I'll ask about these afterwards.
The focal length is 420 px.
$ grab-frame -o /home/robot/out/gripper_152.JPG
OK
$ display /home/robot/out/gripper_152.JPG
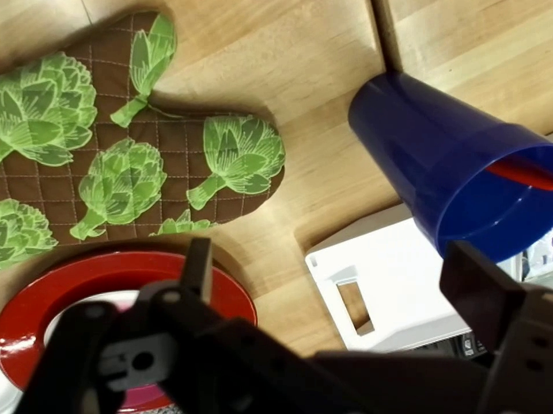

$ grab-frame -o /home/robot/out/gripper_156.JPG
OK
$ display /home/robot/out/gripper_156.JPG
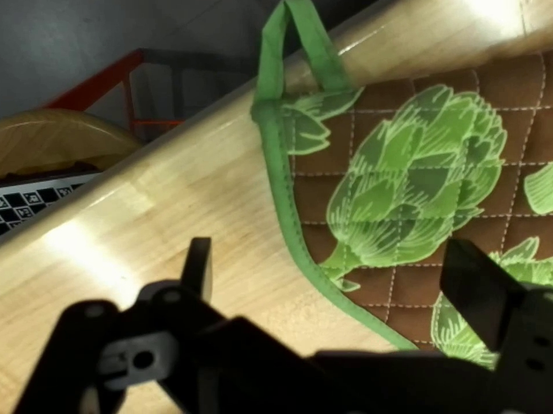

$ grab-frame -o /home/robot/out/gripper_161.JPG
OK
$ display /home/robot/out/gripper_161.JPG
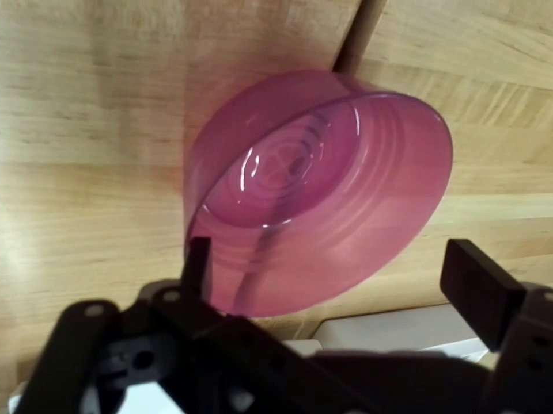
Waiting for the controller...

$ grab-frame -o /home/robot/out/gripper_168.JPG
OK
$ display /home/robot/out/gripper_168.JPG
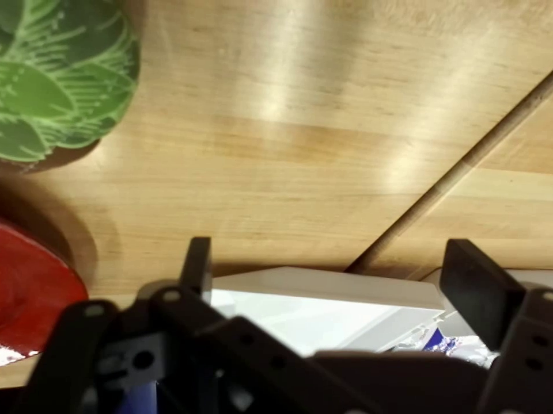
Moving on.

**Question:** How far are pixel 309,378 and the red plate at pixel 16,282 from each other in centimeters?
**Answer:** ~21.8 cm

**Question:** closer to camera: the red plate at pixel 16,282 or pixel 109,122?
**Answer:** pixel 109,122

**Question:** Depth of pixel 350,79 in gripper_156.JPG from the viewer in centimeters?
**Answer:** ~17.5 cm

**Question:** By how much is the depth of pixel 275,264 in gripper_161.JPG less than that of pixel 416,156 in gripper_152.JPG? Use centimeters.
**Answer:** 3.7 cm

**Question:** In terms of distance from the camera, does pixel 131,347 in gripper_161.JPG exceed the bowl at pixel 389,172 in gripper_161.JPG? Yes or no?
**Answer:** no

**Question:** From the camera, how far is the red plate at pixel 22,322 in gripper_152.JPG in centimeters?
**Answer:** ~37.3 cm

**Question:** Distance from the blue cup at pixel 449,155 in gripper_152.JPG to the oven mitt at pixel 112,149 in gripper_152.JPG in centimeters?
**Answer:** ~21.8 cm

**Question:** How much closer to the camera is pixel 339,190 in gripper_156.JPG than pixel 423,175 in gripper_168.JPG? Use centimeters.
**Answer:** 9.0 cm

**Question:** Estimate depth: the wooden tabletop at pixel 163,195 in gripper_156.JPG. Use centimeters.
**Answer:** ~19.5 cm

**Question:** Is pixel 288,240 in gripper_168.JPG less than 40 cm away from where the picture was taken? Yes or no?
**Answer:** yes

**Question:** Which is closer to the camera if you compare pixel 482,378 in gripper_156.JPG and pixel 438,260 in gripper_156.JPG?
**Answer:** pixel 482,378 in gripper_156.JPG

